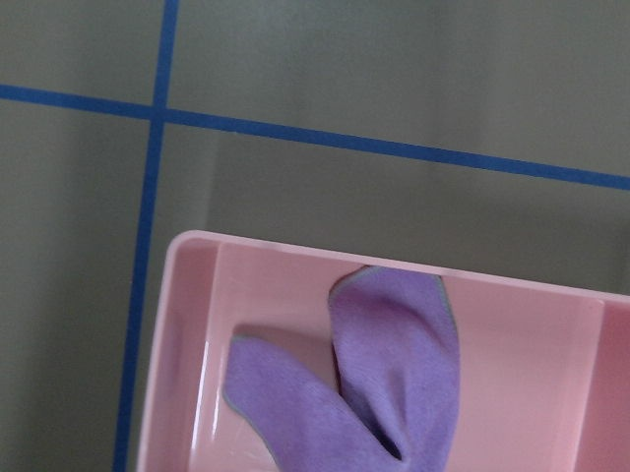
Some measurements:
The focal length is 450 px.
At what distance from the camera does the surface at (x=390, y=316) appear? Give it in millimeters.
Somewhere near 327 mm.
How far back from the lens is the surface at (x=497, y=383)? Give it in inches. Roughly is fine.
Around 14 in.
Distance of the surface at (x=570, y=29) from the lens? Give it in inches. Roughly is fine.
About 13 in from the camera.
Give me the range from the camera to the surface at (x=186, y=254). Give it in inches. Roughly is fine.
The surface at (x=186, y=254) sits about 10 in away.
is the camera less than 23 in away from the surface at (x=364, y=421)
yes
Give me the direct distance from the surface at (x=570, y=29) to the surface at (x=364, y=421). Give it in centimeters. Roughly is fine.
Best guess: 32 cm.
